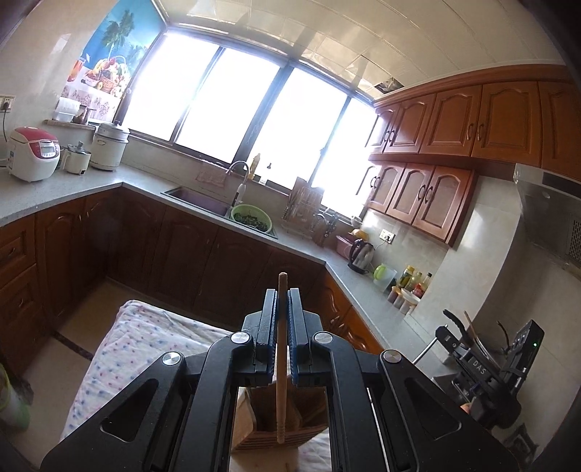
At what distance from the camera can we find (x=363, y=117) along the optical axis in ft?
6.217

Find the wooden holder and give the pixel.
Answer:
(279, 417)

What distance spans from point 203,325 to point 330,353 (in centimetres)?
52.3

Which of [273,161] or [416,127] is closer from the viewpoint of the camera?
[416,127]

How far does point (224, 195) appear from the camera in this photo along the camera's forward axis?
1.746m

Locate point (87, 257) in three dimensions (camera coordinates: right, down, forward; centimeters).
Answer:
(-112.6, 11.3, 95.5)

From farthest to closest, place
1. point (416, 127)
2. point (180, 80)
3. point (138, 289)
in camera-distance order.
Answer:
point (180, 80), point (138, 289), point (416, 127)

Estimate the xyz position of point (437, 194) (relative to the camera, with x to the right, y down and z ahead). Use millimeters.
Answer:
(898, -247, 1025)

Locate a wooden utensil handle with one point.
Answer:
[280, 366]

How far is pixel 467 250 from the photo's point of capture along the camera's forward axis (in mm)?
786

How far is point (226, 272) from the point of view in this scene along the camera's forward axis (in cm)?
138.0

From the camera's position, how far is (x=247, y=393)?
253 millimetres

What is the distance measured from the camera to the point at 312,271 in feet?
4.753

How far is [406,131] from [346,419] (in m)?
1.688

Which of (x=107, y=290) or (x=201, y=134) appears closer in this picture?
(x=107, y=290)

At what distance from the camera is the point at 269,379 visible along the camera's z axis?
6.6 centimetres

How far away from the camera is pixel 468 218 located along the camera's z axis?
0.817m

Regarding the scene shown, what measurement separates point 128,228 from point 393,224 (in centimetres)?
199.1

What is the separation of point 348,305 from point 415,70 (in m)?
1.584
